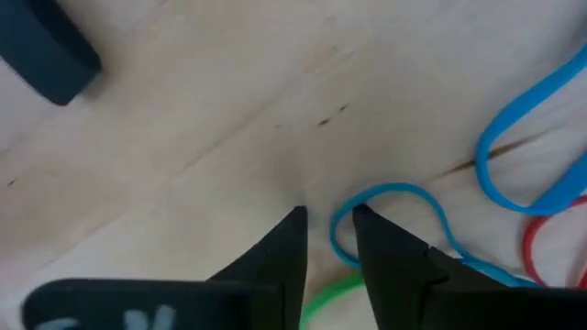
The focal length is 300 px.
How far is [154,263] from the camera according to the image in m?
0.115

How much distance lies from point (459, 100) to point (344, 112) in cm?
3.2

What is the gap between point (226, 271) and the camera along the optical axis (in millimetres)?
62

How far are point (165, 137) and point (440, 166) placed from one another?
0.087 m

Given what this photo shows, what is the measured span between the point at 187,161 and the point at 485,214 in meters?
0.096

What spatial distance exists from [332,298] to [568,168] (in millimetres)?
82

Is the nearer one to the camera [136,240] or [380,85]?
[380,85]

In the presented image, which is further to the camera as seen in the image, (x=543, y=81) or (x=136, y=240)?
(x=136, y=240)

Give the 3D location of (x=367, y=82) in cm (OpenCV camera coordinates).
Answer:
(2.0, -2.4, 8.3)

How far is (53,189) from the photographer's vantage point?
0.365 ft

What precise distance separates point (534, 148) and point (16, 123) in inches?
6.60

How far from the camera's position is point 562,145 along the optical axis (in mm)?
81

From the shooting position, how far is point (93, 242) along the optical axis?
4.58 inches

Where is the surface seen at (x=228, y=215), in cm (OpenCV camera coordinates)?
(-2.3, 1.7, 10.3)

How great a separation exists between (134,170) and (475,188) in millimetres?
111

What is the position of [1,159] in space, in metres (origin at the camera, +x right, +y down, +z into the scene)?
(-0.111, -0.003, 0.110)

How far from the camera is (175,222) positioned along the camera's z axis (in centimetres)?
10.7

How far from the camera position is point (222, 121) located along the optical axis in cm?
9.3

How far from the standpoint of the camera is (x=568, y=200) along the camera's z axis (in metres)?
0.084

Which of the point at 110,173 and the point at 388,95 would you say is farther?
the point at 110,173

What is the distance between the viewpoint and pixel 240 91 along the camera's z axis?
3.52 inches
